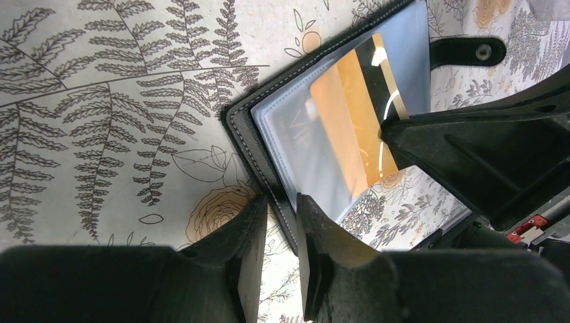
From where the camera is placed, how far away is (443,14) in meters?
0.213

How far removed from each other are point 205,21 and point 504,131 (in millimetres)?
163

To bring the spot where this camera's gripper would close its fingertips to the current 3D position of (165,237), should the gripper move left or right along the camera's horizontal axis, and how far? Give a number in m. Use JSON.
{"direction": "left", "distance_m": 0.050}

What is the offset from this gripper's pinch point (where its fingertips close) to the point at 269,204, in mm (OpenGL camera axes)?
(-7, -2, -4)

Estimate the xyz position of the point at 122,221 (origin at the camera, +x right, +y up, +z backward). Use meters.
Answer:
(-0.063, -0.022, -0.111)

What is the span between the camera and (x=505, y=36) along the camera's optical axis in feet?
0.980

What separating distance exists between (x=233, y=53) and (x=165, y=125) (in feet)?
0.133

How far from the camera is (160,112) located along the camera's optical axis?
108 mm

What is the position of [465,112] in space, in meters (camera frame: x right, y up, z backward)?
(0.104, 0.030, -0.166)

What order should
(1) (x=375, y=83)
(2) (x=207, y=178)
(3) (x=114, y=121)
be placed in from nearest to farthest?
(3) (x=114, y=121), (2) (x=207, y=178), (1) (x=375, y=83)

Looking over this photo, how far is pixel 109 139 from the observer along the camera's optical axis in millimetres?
100

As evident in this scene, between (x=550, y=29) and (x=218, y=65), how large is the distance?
0.496 metres

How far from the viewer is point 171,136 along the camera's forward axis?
11.3 cm

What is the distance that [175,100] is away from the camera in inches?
4.34

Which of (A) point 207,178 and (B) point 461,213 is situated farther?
(B) point 461,213

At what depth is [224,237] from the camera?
0.087 meters

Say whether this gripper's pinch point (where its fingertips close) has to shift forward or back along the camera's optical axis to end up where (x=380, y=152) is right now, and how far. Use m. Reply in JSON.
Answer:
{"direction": "forward", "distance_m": 0.035}

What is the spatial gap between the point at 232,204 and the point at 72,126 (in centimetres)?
7.2

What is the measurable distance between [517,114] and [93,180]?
0.198 metres

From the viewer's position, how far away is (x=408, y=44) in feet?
0.594

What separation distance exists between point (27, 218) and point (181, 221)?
5.1 centimetres

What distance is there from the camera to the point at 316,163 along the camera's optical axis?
0.157 m

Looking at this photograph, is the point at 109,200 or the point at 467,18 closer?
the point at 109,200

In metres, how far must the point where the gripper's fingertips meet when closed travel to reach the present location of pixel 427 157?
0.094

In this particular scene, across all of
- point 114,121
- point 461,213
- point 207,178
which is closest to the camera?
point 114,121

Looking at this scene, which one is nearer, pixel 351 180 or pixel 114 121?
pixel 114 121

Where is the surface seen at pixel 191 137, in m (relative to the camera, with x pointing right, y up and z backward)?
(-0.039, 0.011, -0.118)
